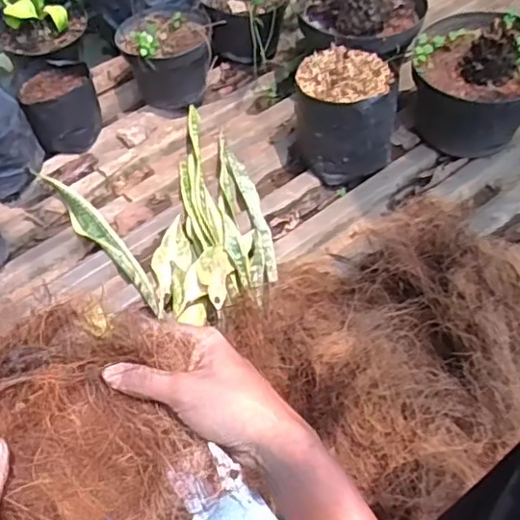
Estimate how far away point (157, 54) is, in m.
1.09
